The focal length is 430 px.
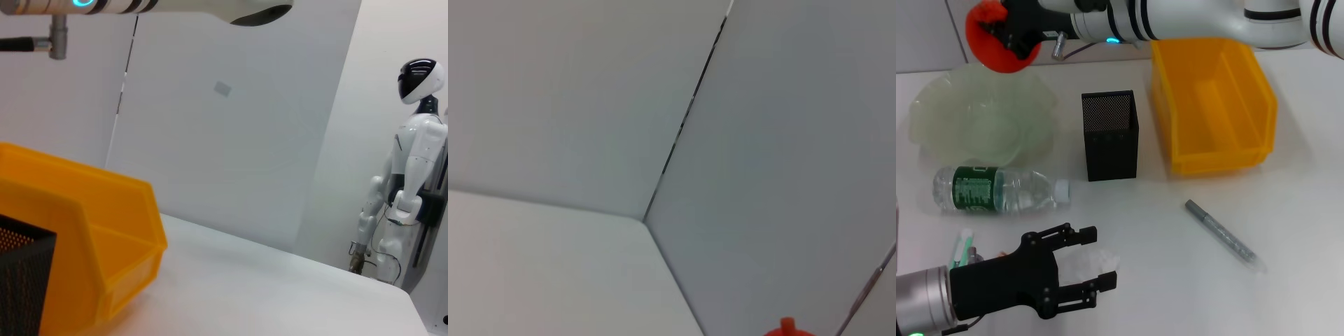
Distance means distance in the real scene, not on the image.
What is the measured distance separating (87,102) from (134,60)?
0.461 feet

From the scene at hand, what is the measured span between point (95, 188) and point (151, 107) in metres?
0.38

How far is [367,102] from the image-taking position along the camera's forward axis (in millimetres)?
2290

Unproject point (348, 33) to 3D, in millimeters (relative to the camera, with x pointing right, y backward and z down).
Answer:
(224, -748, -236)

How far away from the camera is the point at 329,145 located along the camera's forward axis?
7.678ft

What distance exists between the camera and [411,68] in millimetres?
1905

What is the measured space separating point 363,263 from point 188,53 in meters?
1.84

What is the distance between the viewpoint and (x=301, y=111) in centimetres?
76.7

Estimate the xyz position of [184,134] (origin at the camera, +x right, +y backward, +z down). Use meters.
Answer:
(-0.066, -0.805, -0.066)

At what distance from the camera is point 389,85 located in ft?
7.43

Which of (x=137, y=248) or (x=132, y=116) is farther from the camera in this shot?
(x=132, y=116)

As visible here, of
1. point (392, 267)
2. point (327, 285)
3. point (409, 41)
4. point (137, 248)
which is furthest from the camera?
point (409, 41)

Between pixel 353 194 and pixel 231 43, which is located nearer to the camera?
pixel 231 43

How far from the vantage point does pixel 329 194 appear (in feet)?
7.75

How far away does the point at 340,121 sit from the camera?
2.32 metres

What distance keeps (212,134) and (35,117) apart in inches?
12.17

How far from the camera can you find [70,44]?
649 millimetres

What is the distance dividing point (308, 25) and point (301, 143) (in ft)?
0.68

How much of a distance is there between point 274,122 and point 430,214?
4.475ft

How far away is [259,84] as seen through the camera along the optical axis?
776mm

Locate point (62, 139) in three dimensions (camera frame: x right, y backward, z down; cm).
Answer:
(-25.2, -69.2, -4.9)

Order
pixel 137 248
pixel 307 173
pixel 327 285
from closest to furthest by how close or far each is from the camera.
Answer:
pixel 137 248, pixel 327 285, pixel 307 173

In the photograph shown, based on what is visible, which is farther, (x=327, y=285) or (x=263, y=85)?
(x=263, y=85)
